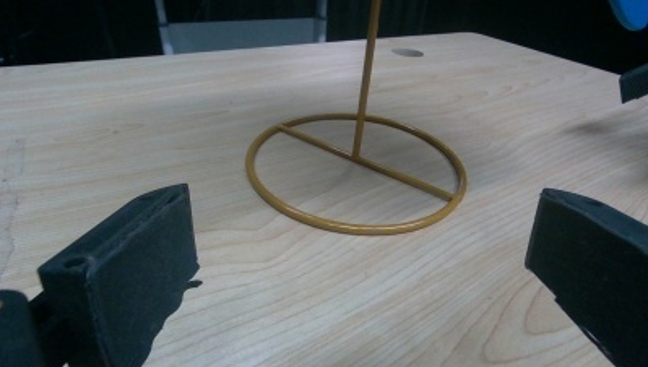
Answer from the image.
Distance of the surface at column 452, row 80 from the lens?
The surface at column 452, row 80 sits about 44.8 cm away.
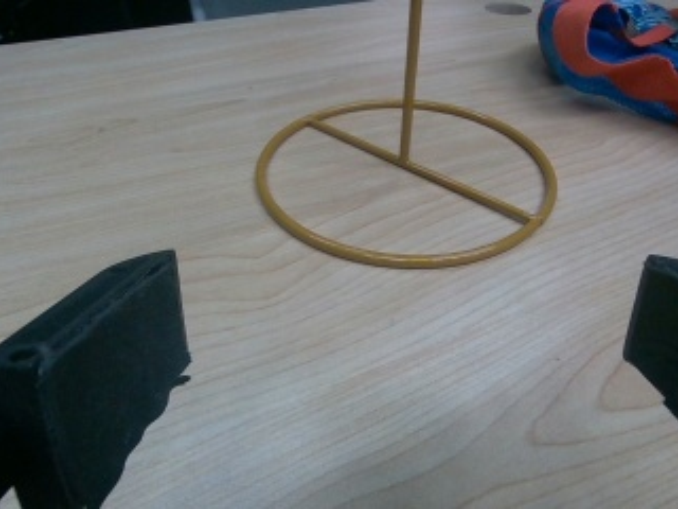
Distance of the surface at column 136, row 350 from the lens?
The surface at column 136, row 350 sits about 7.6 cm away.
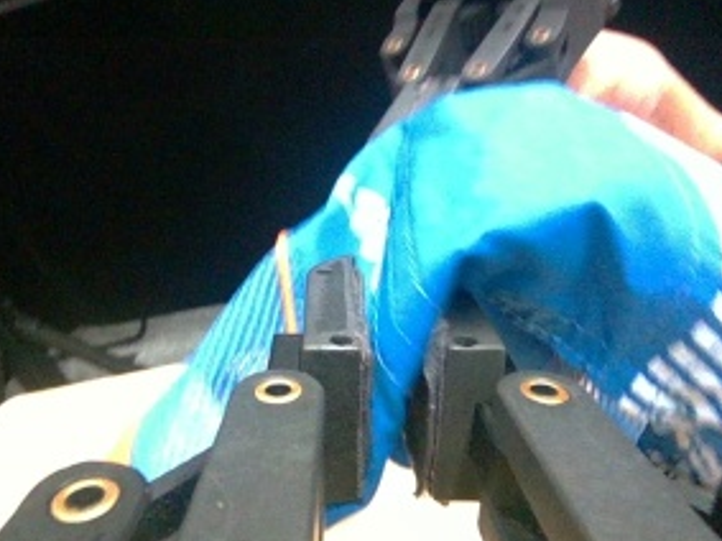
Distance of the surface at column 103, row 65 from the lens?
The surface at column 103, row 65 sits about 116.8 cm away.
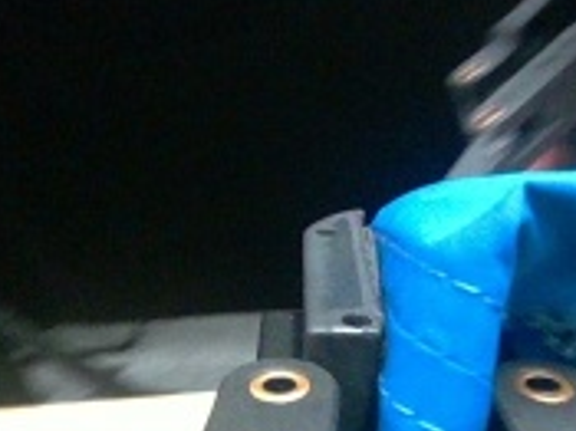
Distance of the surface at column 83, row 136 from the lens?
The surface at column 83, row 136 sits about 141.0 cm away.
